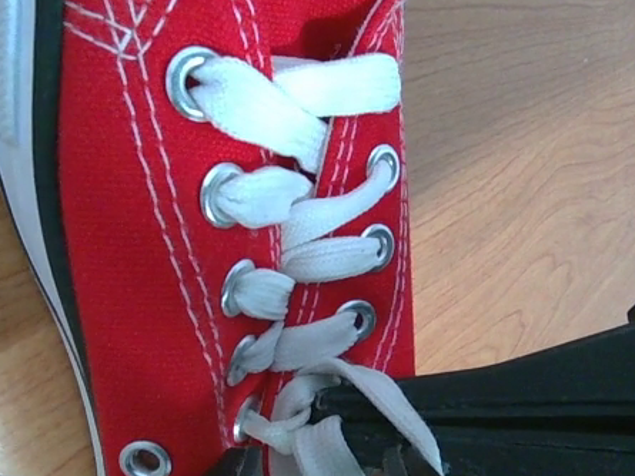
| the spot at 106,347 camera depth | 0.084 metres |
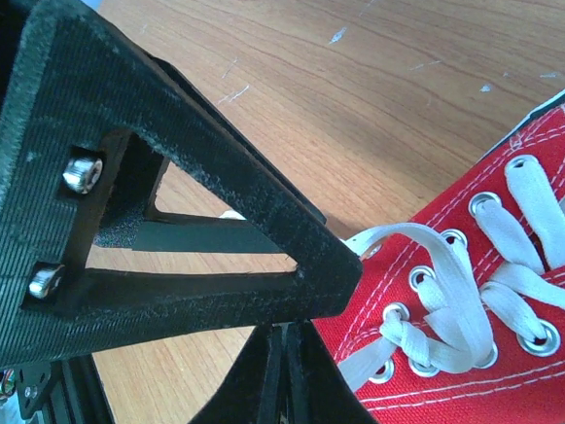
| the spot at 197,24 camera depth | 0.343 metres |
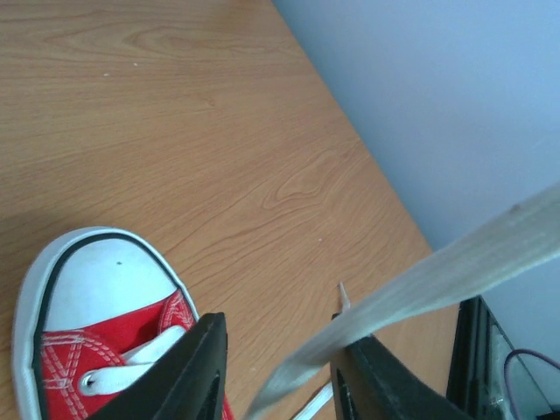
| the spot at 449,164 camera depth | 0.595 metres |
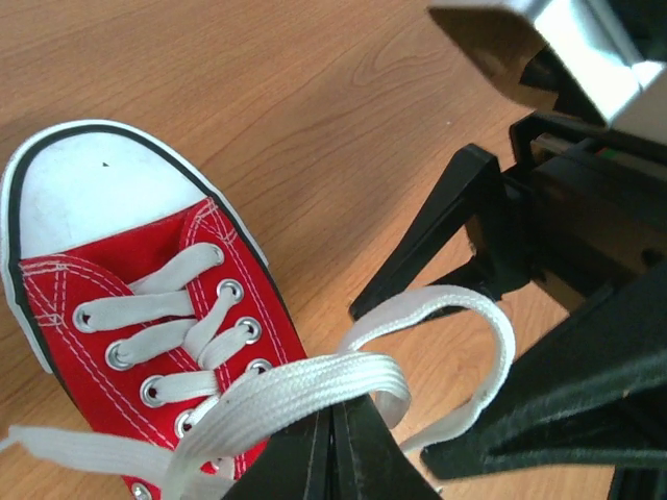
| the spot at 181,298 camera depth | 0.144 metres |
